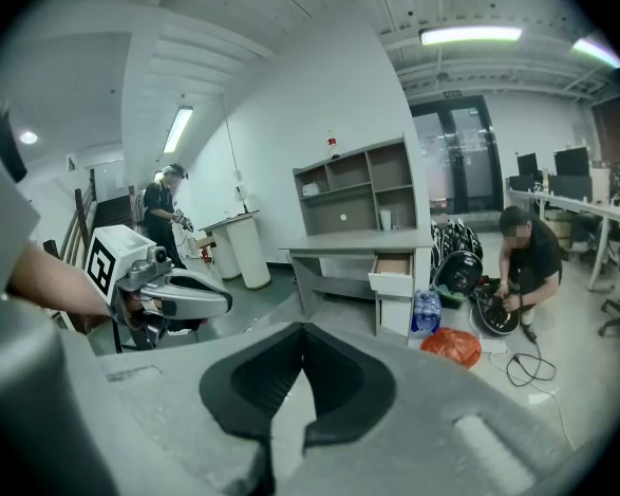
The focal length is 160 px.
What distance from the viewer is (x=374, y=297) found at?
3.536ft

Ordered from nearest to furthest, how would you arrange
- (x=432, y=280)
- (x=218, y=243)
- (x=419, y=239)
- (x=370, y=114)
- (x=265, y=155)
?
(x=419, y=239)
(x=370, y=114)
(x=432, y=280)
(x=265, y=155)
(x=218, y=243)

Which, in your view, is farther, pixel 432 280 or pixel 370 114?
pixel 432 280

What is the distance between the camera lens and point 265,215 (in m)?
1.813

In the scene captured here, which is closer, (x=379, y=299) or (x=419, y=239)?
(x=419, y=239)

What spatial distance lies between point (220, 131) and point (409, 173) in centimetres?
249.1

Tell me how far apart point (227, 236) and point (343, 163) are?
5.056ft

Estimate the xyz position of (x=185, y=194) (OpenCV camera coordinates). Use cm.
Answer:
(-304.6, -130.1, 315.7)

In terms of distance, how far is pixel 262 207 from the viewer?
1807 millimetres

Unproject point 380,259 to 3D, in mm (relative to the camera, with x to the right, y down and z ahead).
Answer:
(413, 70, 892)

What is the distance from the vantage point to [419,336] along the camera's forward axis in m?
0.943

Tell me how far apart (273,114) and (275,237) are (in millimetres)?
1348

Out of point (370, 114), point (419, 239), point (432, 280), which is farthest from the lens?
point (432, 280)

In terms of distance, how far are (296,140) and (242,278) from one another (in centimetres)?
175.4

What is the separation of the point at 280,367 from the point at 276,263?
1989 mm

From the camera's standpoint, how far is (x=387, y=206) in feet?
3.587

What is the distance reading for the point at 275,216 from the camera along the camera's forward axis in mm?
1737

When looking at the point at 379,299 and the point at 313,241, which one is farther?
the point at 313,241

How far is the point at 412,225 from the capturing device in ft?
3.384

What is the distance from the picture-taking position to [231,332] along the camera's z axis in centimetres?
101.1

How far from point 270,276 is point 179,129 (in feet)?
8.100

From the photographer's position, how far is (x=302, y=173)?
1.290 m

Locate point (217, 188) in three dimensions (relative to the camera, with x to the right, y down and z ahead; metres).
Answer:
(-1.499, -0.950, 2.245)
